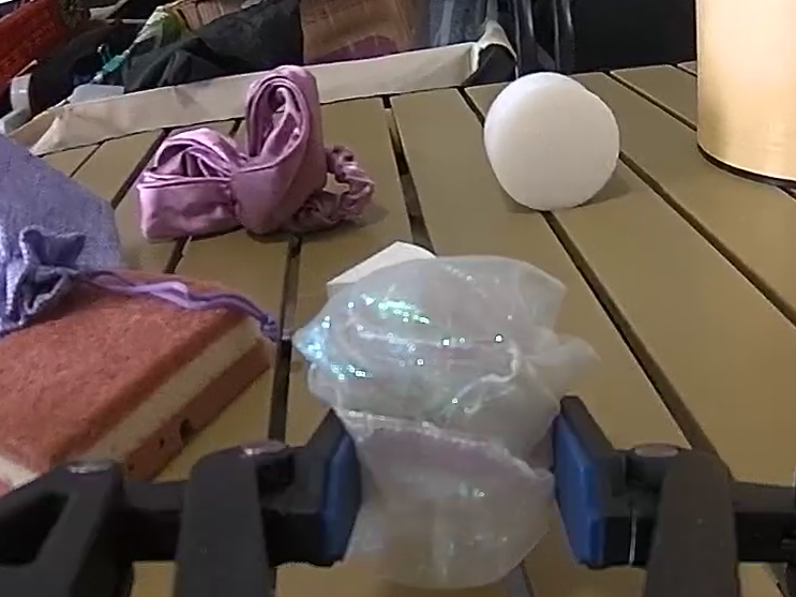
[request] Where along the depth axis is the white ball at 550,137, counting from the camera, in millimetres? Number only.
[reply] 362
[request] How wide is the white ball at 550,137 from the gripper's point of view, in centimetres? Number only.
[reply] 6.5
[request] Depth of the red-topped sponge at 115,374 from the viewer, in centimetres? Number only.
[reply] 21.0
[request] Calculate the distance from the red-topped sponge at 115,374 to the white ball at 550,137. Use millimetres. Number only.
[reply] 222
